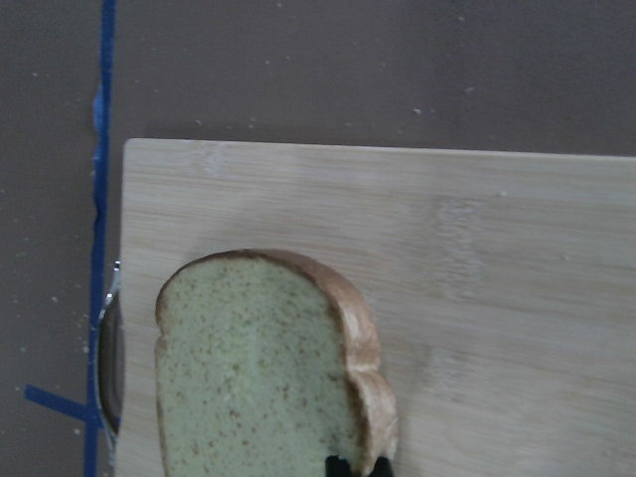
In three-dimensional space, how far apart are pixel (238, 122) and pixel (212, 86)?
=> approx 2.4 centimeters
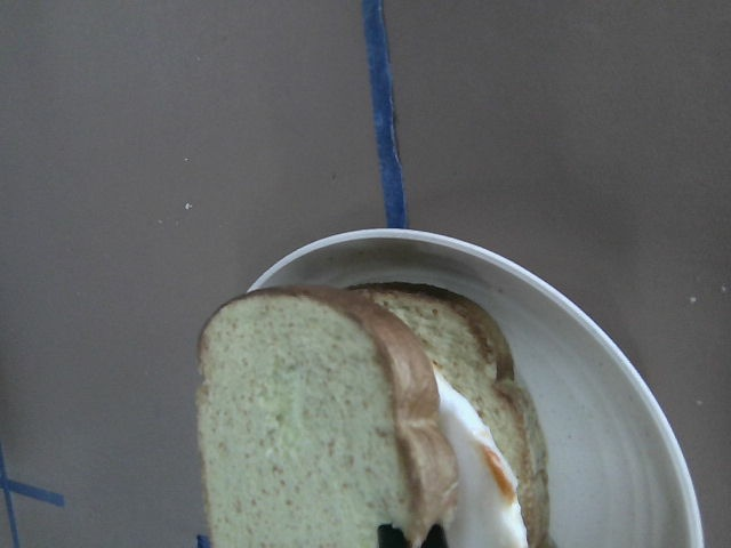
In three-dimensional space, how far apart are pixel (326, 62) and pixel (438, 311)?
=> approx 11.8 centimeters
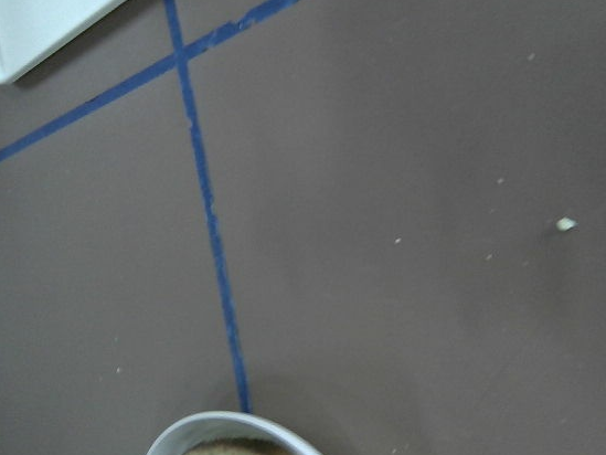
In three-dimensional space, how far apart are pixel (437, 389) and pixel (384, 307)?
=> approx 5.1 centimeters
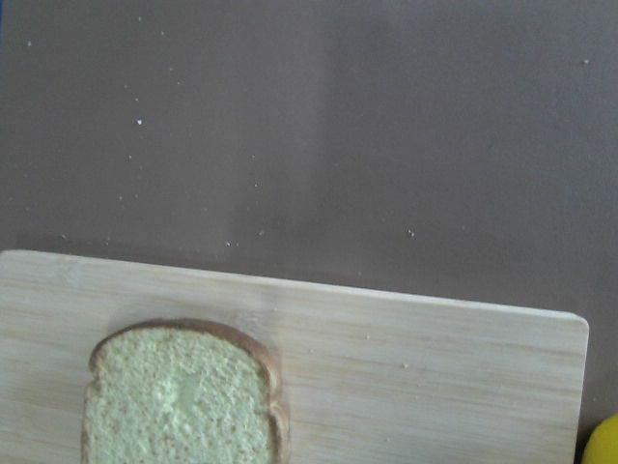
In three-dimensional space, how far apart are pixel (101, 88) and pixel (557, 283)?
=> approx 28.9 centimeters
